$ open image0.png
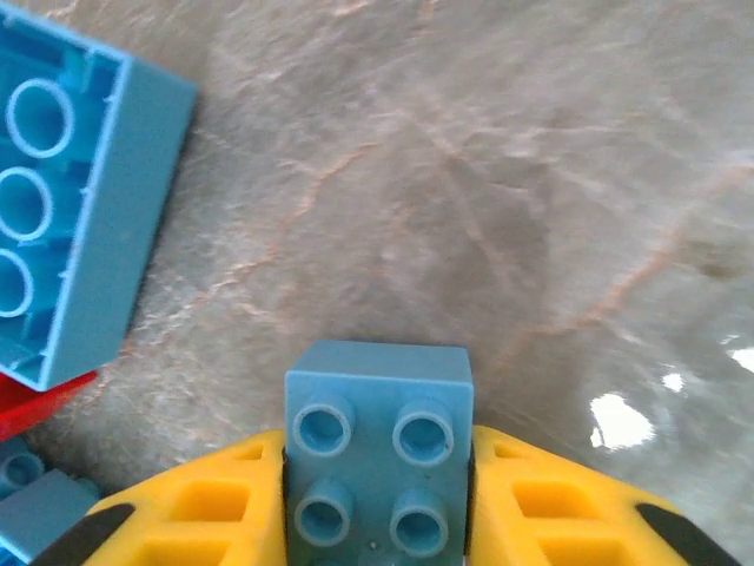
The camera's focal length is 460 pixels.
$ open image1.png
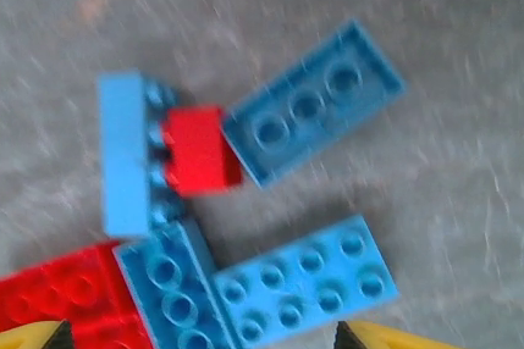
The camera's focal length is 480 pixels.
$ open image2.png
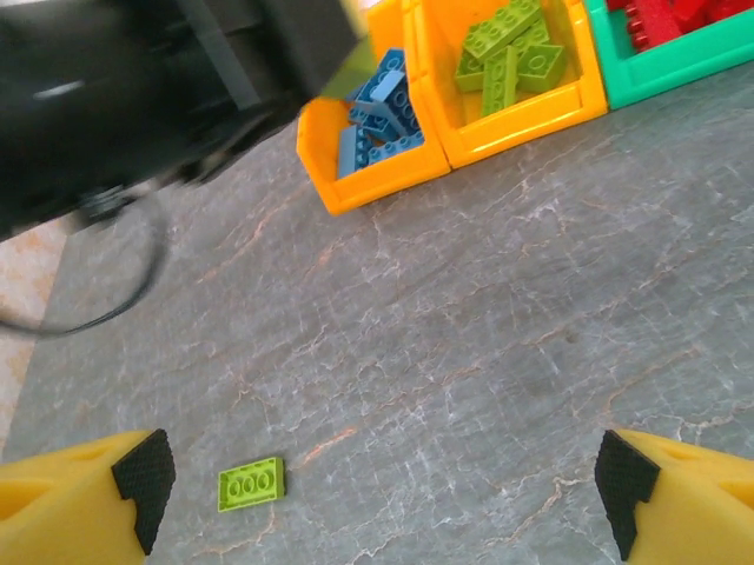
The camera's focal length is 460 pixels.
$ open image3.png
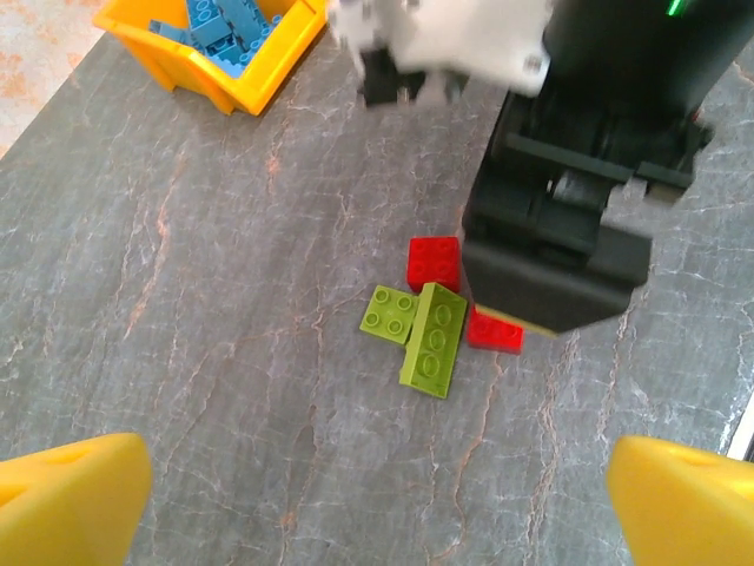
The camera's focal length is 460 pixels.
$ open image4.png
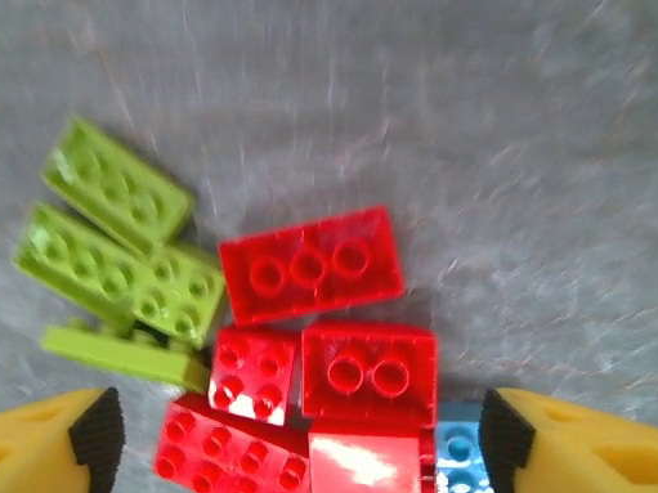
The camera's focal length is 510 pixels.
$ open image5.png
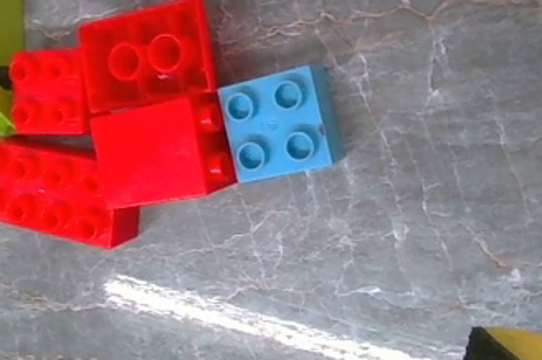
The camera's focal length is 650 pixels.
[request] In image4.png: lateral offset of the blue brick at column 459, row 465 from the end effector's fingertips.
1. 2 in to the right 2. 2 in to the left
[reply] 1.
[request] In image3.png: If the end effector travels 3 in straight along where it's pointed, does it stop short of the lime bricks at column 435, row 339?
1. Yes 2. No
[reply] 1.
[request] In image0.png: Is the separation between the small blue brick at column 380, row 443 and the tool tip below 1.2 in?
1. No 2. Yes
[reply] 2.
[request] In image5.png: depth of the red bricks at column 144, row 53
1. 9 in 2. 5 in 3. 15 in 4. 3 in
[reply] 1.
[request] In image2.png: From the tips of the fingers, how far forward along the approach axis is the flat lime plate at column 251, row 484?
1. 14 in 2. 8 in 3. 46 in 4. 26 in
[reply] 2.
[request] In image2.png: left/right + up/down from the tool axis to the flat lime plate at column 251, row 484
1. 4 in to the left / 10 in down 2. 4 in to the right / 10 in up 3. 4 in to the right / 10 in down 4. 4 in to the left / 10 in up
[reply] 1.
